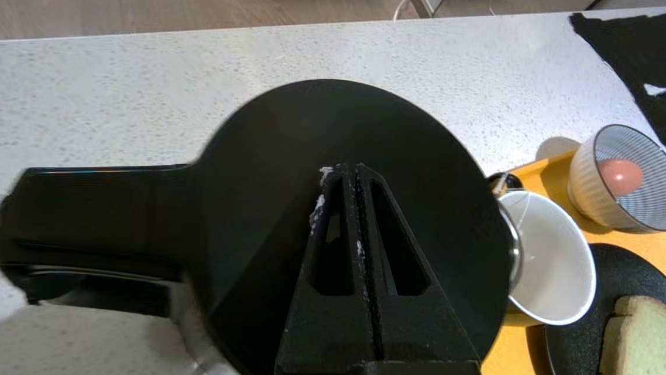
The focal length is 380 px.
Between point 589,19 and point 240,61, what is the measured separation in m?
0.534

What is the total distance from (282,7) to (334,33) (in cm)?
128.7

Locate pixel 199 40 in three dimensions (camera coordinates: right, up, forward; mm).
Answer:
(-130, 142, 363)

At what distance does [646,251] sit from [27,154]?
0.602 meters

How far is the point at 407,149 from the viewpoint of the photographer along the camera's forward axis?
142 millimetres

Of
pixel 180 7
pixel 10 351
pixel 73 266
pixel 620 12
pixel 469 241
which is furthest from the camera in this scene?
pixel 180 7

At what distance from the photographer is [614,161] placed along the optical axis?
1.287 ft

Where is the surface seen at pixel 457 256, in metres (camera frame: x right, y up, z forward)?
(0.041, -0.023, 0.126)

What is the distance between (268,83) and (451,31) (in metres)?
0.239

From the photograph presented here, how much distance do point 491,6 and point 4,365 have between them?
7.157 feet

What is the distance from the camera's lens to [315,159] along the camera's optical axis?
0.416 ft

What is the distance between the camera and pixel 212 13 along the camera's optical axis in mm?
1429

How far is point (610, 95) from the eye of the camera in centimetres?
52.1

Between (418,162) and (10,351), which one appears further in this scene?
(10,351)

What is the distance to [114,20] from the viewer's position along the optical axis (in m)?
1.289

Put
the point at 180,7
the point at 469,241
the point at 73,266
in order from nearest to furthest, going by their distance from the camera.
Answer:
the point at 73,266
the point at 469,241
the point at 180,7

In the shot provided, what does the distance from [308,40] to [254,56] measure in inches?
2.31

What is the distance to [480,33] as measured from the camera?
476 mm

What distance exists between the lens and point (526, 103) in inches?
18.03

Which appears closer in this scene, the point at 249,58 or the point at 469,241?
the point at 469,241

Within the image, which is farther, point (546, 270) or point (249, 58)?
point (249, 58)

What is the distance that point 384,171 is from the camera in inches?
5.25

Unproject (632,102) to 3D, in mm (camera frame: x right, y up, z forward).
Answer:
(408, 116, 530)
